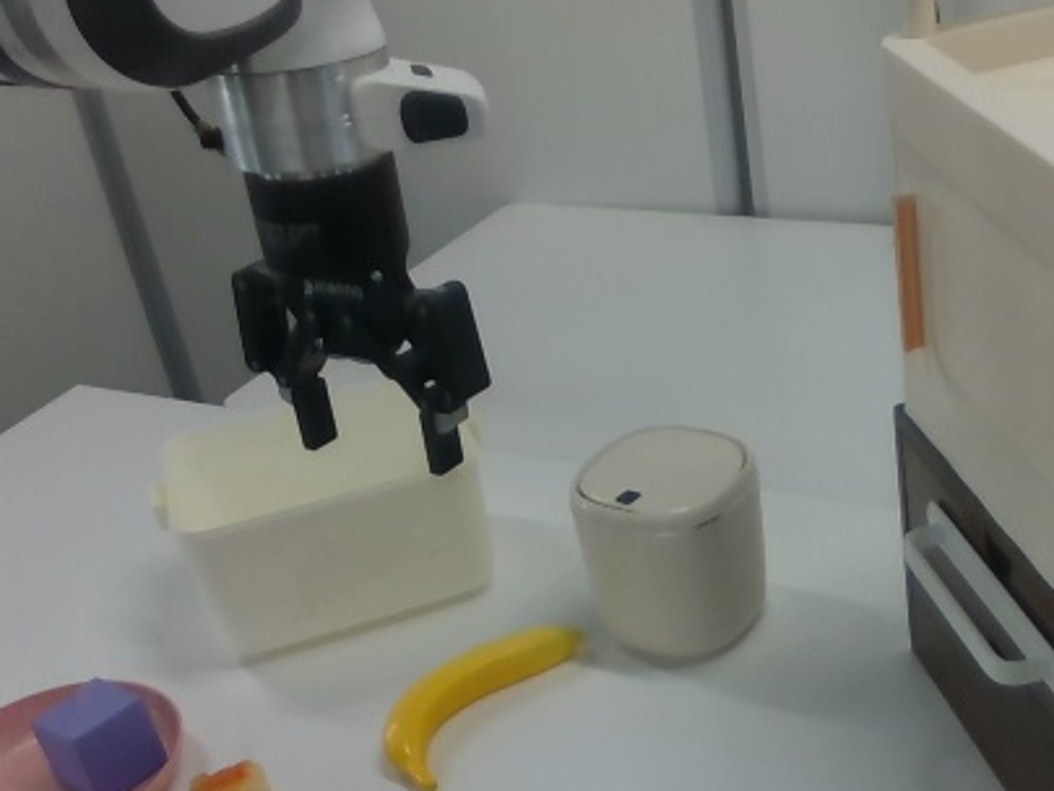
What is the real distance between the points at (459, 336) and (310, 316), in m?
0.08
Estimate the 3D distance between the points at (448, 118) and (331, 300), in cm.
11.7
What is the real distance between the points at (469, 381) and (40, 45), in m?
0.25
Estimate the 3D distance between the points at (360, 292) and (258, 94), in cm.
11.2
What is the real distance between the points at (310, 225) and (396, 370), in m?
0.09
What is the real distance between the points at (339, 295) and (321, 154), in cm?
8.5
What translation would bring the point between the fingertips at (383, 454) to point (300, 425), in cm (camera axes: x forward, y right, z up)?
0.7, -4.8, 1.6
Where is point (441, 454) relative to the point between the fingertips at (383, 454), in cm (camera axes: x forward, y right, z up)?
-3.5, 3.7, -0.2
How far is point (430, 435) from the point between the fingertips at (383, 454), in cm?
5.5
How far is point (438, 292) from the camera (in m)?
0.79
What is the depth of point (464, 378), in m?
0.81
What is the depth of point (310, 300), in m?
0.83
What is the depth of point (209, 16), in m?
0.66
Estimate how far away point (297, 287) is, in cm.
82.8
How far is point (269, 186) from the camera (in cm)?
78.3
